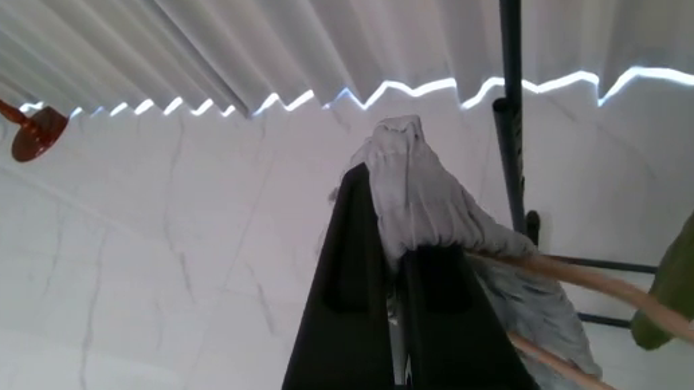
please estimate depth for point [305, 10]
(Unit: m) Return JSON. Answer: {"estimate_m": 1.38}
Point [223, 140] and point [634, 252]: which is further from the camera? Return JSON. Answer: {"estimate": "point [223, 140]"}
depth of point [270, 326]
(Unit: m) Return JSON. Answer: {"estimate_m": 1.36}
